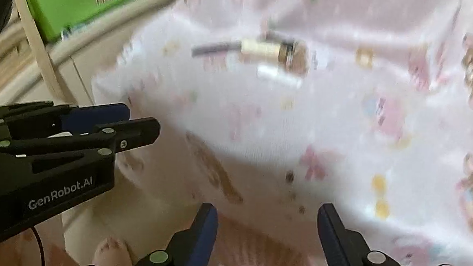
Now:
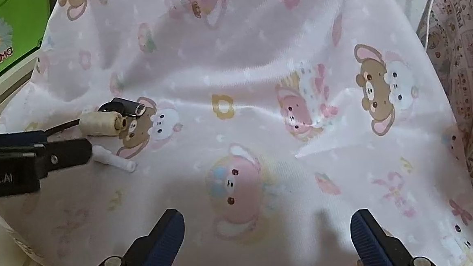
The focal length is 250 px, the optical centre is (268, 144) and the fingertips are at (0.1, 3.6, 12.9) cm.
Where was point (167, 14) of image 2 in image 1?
out of view
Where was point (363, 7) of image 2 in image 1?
[472, 5]
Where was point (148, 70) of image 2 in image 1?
[304, 17]
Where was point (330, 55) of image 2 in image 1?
[448, 37]
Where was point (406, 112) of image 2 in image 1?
out of view
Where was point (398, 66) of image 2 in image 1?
out of view
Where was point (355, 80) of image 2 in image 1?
[462, 60]
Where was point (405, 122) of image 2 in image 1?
out of view
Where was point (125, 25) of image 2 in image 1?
out of view
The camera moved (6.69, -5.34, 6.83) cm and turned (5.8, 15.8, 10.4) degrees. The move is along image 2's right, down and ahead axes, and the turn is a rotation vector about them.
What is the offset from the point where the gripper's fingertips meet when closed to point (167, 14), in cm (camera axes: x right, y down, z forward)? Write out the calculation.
Same point in image 1: out of view, so can't triangulate
Depth by eye ≈ 20.2 cm
Right of the camera ≈ -9.7 cm
Down from the camera ≈ -12.4 cm
From the fingertips = (right, down, depth) − fingertips = (-9.7, -12.4, 20.2) − (0.1, 3.6, 12.9) = (-9.8, -16.0, 7.3) cm
If I closed now, would that point be between the fingertips? no
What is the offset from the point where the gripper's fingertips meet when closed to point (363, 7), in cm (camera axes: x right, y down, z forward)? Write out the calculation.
Same point in image 1: (472, 5)
Lens distortion: too large to triangulate
Depth by eye ≈ 21.4 cm
Right of the camera ≈ 9.7 cm
Down from the camera ≈ -14.0 cm
From the fingertips = (right, down, depth) − fingertips = (9.7, -14.0, 21.4) − (0.1, 3.6, 12.9) = (9.6, -17.6, 8.5) cm
If I closed now, would that point be between the fingertips? no
